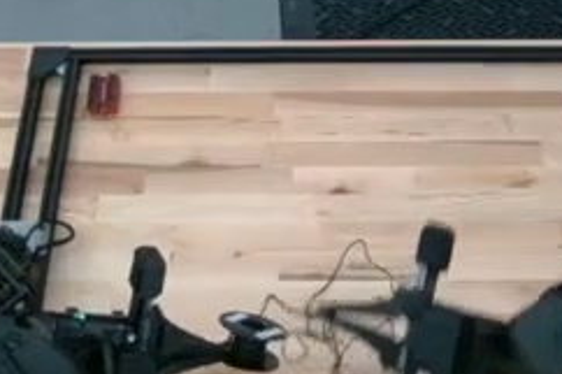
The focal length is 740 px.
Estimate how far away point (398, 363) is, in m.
0.624
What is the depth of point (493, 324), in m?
0.610
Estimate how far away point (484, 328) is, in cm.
60.8
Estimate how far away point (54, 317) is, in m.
0.633
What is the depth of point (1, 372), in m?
0.535
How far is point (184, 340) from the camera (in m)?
0.678
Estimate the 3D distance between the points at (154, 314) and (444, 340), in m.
0.272
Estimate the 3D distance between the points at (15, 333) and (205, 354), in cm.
19.3
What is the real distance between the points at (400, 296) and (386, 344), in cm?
4.2
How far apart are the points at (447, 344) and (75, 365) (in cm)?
31.4
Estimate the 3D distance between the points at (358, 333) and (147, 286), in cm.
18.4
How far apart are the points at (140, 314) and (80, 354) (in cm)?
6.0
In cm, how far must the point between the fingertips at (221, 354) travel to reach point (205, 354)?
2.1
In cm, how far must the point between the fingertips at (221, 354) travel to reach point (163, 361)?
5.7
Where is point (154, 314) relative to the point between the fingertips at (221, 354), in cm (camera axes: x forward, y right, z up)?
-3.5, -5.6, 4.5
